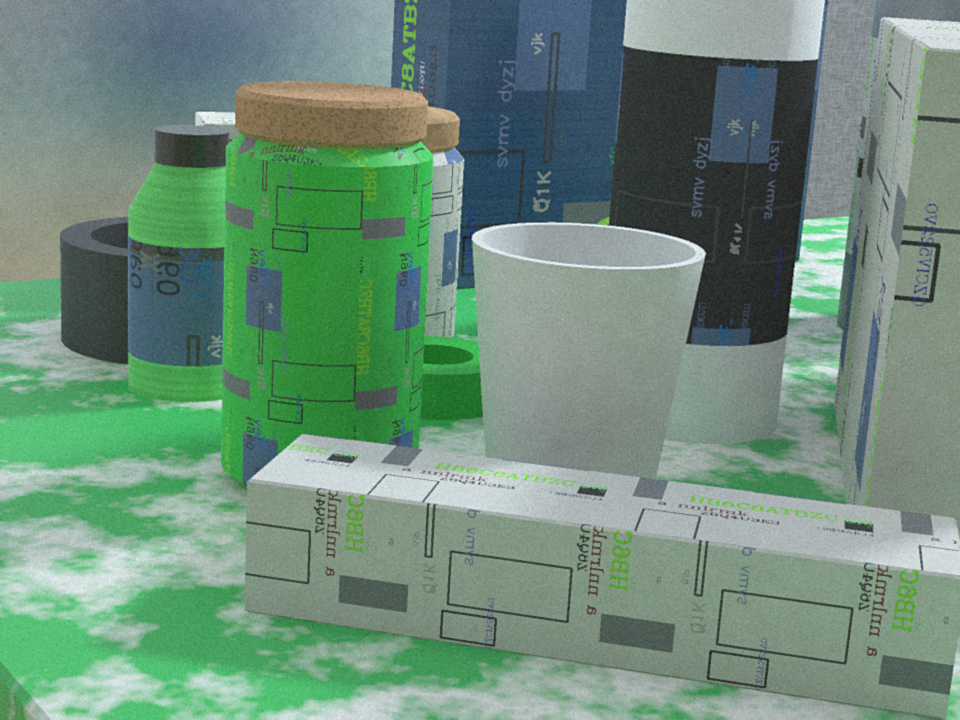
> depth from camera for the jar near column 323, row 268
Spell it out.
five hundred five millimetres
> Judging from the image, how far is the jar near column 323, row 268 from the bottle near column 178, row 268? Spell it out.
one hundred thirty-seven millimetres
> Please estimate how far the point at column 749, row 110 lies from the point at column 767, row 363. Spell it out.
one hundred two millimetres
